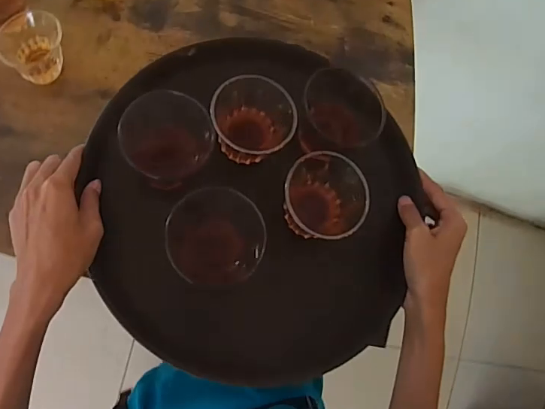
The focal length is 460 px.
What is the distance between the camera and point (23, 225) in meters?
0.340

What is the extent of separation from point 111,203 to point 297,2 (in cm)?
33.1

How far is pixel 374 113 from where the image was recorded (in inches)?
18.09

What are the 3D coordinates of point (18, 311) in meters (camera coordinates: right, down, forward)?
(-0.198, 0.087, 0.318)

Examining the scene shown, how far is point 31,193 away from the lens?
34.5 centimetres

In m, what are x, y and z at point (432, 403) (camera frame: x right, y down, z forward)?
(0.172, 0.187, 0.410)

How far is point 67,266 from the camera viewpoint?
0.339 meters

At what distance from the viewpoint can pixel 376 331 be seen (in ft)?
1.513

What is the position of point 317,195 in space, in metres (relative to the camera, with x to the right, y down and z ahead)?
(0.044, -0.008, 0.443)

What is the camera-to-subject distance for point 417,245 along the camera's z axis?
422 mm

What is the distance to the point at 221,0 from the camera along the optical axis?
505mm

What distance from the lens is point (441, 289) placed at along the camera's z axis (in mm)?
415

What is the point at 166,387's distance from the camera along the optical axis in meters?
0.574
